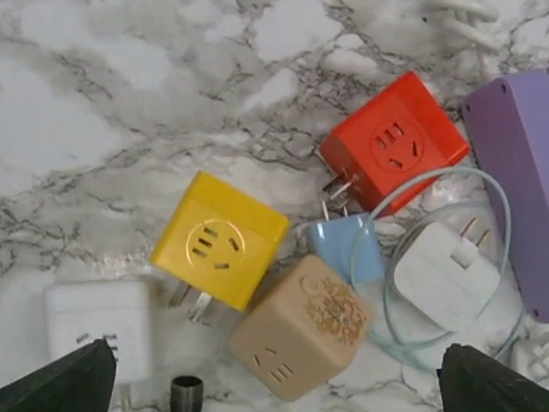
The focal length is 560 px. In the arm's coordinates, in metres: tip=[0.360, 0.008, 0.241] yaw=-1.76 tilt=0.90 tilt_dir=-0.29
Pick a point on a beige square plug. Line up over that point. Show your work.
Beige square plug: at (304, 332)
Spot straight below the gripper: (255, 326)
Gap right in the picture ≈ 0.025 m
Gap up in the picture ≈ -0.002 m
Picture right, in the arm's axes = (cos(yaw), sin(yaw)) = (cos(-1.76), sin(-1.76)) = (-0.188, -0.982)
Picture up, in the arm's axes = (-sin(yaw), cos(yaw)) = (0.982, -0.188)
Move = gap right × picture right + gap up × picture up = 0.025 × (-0.188, -0.982) + (-0.002) × (0.982, -0.188) = (-0.007, -0.024) m
New position = tip + move = (0.360, 0.008) + (-0.007, -0.024) = (0.353, -0.016) m
Length of the move = √((-0.007)² + (-0.024)²) = 0.025 m
Already lined up (within 0.02 m)? 0.025 ≥ 0.02, so no
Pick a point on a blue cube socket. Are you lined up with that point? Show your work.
Blue cube socket: at (330, 237)
Spot straight below the gripper: (255, 326)
Gap right in the picture ≈ 0.047 m
Gap up in the picture ≈ 0.053 m
Picture right, in the arm's axes = (cos(yaw), sin(yaw)) = (cos(-1.76), sin(-1.76)) = (-0.188, -0.982)
Picture up, in the arm's axes = (-sin(yaw), cos(yaw)) = (0.982, -0.188)
Move = gap right × picture right + gap up × picture up = 0.047 × (-0.188, -0.982) + 0.053 × (0.982, -0.188) = (0.043, -0.056) m
New position = tip + move = (0.360, 0.008) + (0.043, -0.056) = (0.403, -0.048) m
Length of the move = √(0.043² + (-0.056)²) = 0.071 m
Lined up (within 0.02 m)? 0.071 ≥ 0.02, so no
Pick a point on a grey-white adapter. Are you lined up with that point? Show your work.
Grey-white adapter: at (440, 273)
Spot straight below the gripper: (255, 326)
Gap right in the picture ≈ 0.122 m
Gap up in the picture ≈ 0.032 m
Picture right, in the arm's axes = (cos(yaw), sin(yaw)) = (cos(-1.76), sin(-1.76)) = (-0.188, -0.982)
Picture up, in the arm's axes = (-sin(yaw), cos(yaw)) = (0.982, -0.188)
Move = gap right × picture right + gap up × picture up = 0.122 × (-0.188, -0.982) + 0.032 × (0.982, -0.188) = (0.008, -0.126) m
New position = tip + move = (0.360, 0.008) + (0.008, -0.126) = (0.368, -0.118) m
Length of the move = √(0.008² + (-0.126)²) = 0.126 m
Lined up (within 0.02 m)? 0.126 ≥ 0.02, so no
